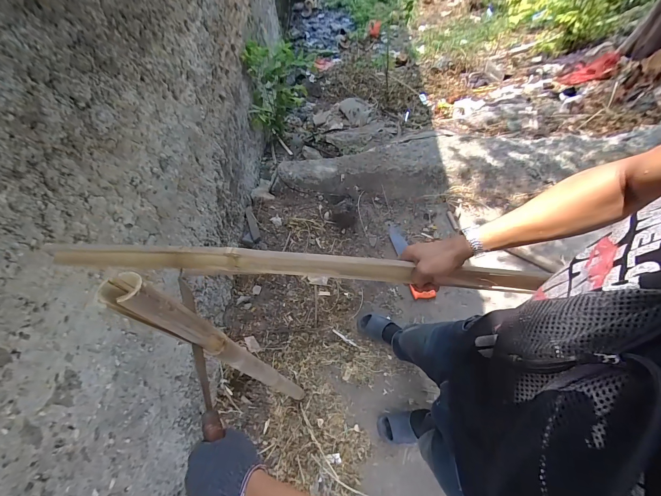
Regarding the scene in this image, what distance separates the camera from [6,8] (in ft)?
2.04

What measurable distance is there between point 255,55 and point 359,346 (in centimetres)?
213.3

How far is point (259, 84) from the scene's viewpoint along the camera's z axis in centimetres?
229.5

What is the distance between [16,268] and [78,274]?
0.13 m

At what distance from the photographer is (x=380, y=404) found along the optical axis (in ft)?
4.46

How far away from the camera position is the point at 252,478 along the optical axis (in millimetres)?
424

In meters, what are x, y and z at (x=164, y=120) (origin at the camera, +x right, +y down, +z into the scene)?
(-0.607, -0.465, 1.128)

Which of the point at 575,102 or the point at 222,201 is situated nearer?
the point at 222,201

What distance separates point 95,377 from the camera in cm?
73.4

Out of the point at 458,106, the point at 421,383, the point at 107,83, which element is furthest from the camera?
the point at 458,106

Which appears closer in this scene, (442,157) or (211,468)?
(211,468)

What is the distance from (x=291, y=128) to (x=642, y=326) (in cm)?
264.9

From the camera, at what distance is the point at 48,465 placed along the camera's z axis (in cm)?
61.1

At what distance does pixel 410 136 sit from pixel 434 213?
2.220 feet

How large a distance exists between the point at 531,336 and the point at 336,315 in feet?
4.29

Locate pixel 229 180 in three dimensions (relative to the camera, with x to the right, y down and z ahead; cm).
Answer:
(-54.4, -36.3, 166.7)

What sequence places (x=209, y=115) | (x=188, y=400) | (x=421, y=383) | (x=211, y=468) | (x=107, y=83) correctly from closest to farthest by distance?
(x=211, y=468), (x=107, y=83), (x=188, y=400), (x=421, y=383), (x=209, y=115)

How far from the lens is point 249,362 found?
2.546 feet

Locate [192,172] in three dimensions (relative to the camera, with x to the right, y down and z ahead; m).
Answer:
(-0.569, -0.311, 1.278)

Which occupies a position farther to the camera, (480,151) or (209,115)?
(480,151)

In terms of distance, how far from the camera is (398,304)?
155.2 centimetres

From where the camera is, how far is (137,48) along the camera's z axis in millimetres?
1010

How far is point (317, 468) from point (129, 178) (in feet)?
4.14
